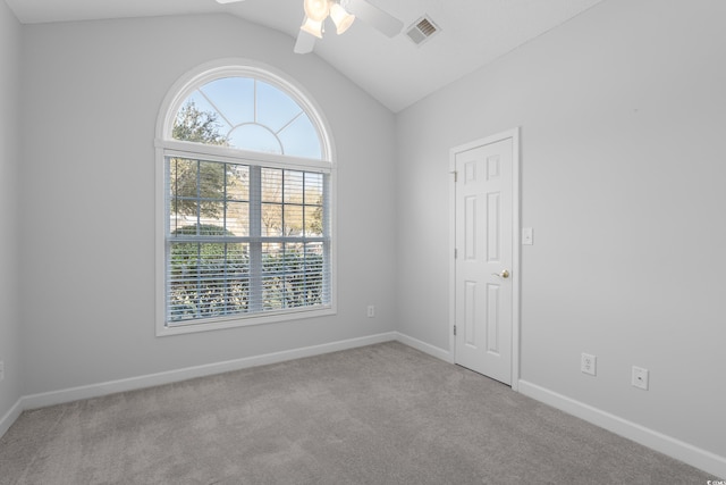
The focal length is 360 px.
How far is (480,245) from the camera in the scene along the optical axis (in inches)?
123

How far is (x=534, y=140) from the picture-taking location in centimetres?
267

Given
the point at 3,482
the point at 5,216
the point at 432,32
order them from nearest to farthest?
the point at 3,482, the point at 5,216, the point at 432,32

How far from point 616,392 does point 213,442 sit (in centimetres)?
246

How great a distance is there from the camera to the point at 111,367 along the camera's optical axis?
109 inches

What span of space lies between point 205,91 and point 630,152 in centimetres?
330

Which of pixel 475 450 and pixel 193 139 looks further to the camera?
pixel 193 139

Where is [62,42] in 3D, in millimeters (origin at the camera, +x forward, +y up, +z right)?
(2592, 1455, -2187)

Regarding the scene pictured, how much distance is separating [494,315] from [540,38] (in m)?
2.17

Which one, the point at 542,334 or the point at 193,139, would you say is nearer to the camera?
the point at 542,334

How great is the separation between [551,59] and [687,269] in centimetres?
164

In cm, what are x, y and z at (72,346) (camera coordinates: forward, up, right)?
(264, -78, -216)

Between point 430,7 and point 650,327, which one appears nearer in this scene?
point 650,327

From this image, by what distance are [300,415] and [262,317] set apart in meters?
1.20

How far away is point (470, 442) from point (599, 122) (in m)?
2.15

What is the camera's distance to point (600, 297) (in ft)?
7.51

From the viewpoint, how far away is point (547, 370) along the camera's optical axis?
2.59 m

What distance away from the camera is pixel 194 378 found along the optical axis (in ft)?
9.98

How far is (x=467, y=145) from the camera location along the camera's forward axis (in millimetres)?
3221

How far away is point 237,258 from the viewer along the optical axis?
3.31 metres

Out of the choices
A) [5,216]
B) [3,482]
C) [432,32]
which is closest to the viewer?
[3,482]

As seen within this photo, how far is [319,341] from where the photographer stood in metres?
3.70

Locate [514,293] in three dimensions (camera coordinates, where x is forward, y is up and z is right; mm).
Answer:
(2797, -401, 1191)
